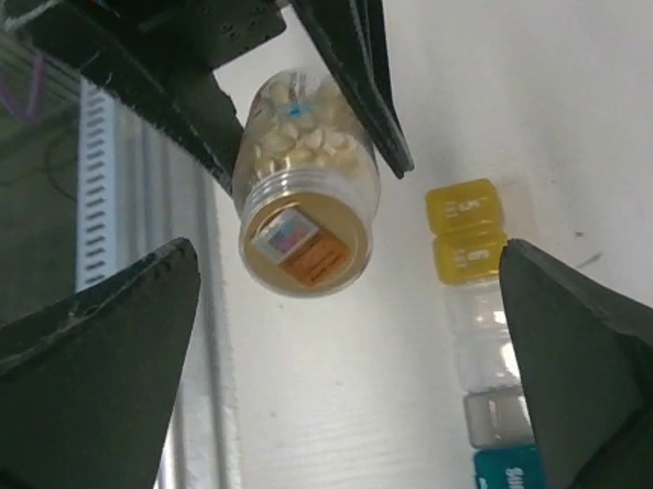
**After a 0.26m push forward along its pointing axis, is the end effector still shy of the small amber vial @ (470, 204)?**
No.

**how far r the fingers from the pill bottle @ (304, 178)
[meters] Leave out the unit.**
0.032

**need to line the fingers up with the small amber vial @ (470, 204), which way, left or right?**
right

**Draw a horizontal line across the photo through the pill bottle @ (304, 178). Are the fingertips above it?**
No.

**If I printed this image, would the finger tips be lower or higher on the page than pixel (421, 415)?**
Higher.

